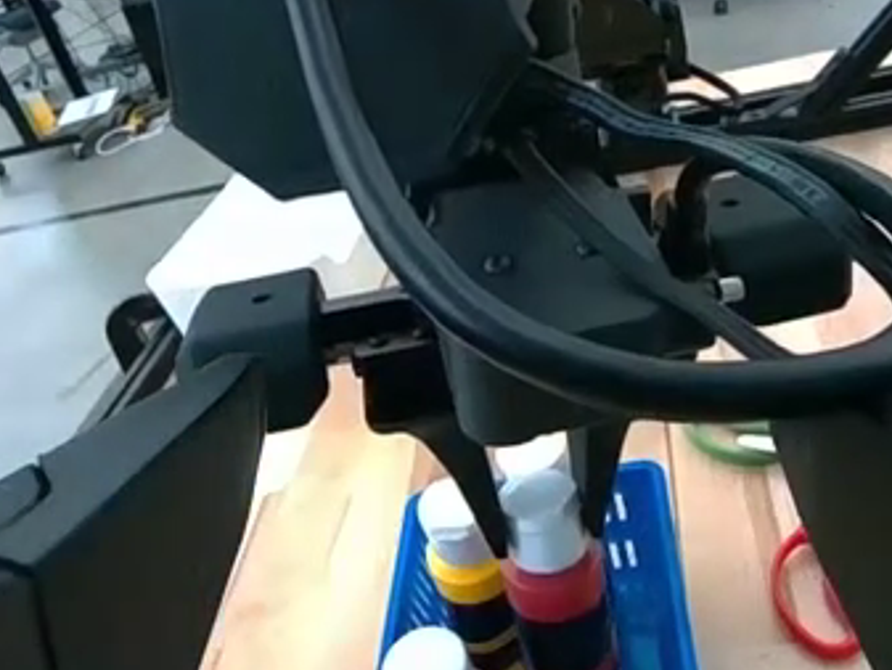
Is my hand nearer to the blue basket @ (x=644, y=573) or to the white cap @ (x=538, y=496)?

the white cap

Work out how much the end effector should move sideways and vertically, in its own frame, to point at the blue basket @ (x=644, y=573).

right: 2.9 inches, down: 7.9 inches

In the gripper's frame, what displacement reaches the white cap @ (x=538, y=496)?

right: 0.8 inches, down: 4.6 inches, forward: 5.4 inches

